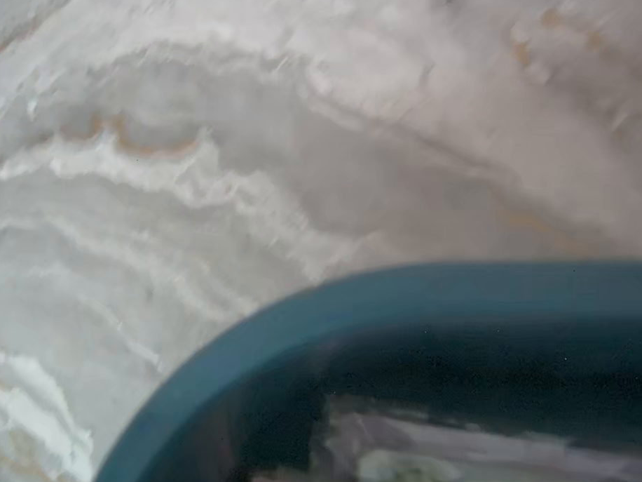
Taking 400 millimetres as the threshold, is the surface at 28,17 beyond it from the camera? no
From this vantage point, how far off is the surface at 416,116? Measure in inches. 5.3 inches
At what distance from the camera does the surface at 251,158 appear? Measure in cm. 13.8 centimetres
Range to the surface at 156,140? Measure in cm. 14.2 centimetres
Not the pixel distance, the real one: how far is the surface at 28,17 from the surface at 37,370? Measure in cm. 11.7 centimetres
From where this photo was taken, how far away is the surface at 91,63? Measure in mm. 152 millimetres
